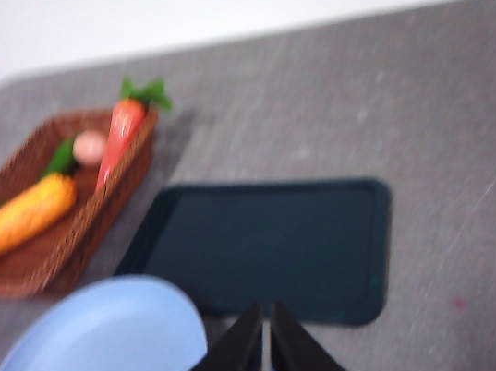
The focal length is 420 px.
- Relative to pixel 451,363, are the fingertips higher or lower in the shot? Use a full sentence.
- In the shot, the fingertips appear higher than pixel 451,363.
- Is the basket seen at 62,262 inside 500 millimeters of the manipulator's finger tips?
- yep
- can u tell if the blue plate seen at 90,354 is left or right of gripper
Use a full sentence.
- To reach the blue plate seen at 90,354, the hand has to go left.
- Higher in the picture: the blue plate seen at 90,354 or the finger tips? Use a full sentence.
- In the picture, the finger tips appear higher than the blue plate seen at 90,354.
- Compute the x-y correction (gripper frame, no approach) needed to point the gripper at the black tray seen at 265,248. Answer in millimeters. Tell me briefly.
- The gripper should go 1 millimeter right and 105 millimeters down.
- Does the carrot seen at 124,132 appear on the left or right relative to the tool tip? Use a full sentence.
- Relative to the end effector, the carrot seen at 124,132 falls on the left.
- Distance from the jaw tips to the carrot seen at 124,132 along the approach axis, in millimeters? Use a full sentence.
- The approach-axis offset between the TCP and the carrot seen at 124,132 is 398 millimeters.
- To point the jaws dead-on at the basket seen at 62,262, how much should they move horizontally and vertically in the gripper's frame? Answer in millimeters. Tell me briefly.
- Shift 189 millimeters left and 112 millimeters down.
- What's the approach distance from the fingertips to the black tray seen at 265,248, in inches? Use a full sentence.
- Along the tool axis, the black tray seen at 265,248 sits beyond the tool tip by 10.2 inches.
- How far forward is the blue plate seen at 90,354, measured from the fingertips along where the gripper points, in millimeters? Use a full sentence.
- Projected onto the approach axis, the distance from the fingertips to the blue plate seen at 90,354 comes to 205 millimeters.
